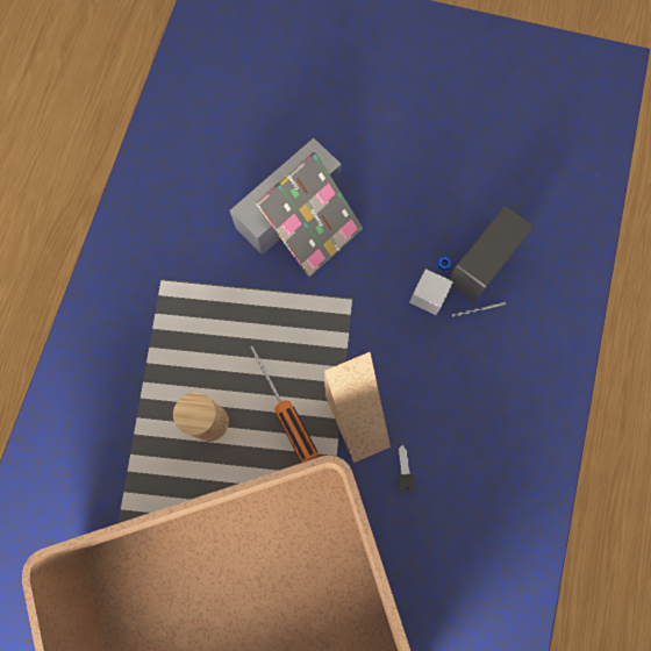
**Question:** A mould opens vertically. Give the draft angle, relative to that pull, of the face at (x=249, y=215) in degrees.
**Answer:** 90 degrees

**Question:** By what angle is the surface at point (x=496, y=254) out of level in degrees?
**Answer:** 0 degrees

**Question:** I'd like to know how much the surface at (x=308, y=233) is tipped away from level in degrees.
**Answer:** 44 degrees

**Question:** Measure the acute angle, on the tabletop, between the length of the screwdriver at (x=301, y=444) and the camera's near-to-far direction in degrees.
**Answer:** 27 degrees

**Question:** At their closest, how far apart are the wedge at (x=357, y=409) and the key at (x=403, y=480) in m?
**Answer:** 0.01 m

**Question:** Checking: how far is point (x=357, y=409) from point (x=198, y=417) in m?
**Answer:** 0.15 m

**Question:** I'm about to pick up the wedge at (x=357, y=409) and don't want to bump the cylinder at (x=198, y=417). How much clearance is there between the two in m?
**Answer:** 0.11 m

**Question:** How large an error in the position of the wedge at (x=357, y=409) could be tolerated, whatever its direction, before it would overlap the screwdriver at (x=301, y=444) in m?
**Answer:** 0.03 m

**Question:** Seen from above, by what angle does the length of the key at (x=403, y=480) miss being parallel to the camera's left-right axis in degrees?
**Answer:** 85 degrees

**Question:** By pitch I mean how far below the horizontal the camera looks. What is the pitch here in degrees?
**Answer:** 76 degrees

